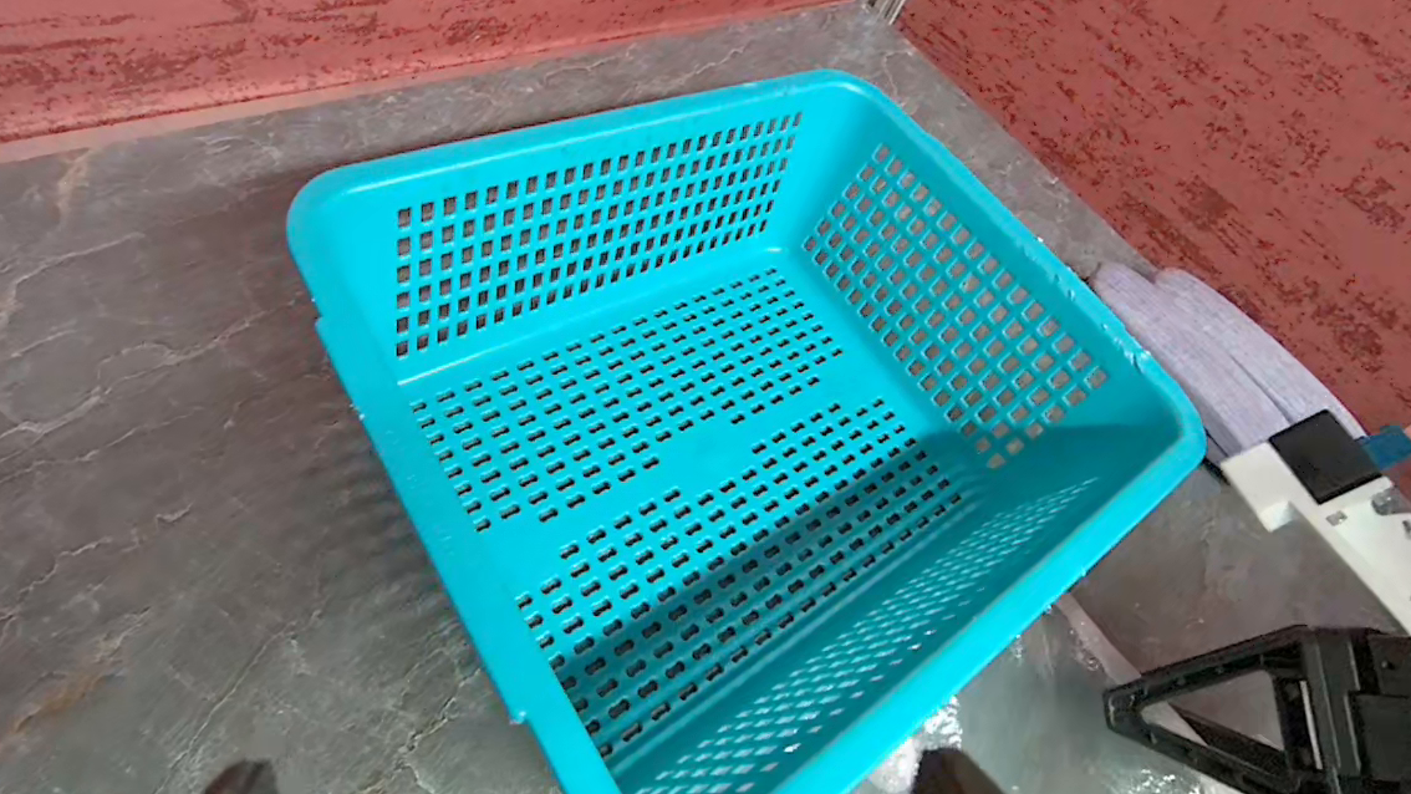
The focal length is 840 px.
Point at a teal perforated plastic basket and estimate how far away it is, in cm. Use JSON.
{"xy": [765, 422], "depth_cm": 45.0}
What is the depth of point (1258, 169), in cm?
65.0
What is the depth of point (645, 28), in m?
0.68
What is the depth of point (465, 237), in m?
0.37
